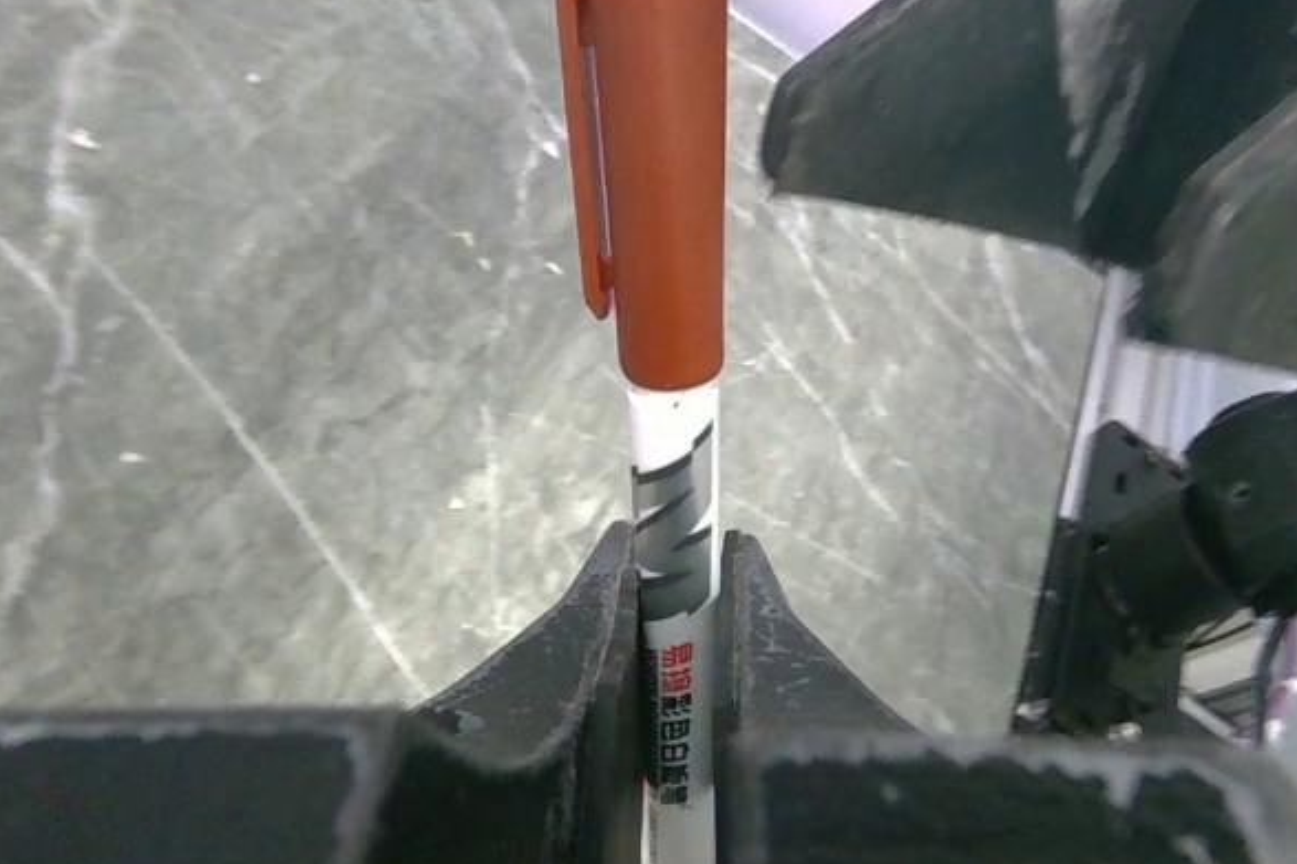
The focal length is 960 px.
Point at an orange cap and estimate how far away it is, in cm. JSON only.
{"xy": [644, 3], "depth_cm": 7.7}
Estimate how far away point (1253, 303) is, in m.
0.077
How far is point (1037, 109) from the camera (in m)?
0.137
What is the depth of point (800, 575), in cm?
41.2
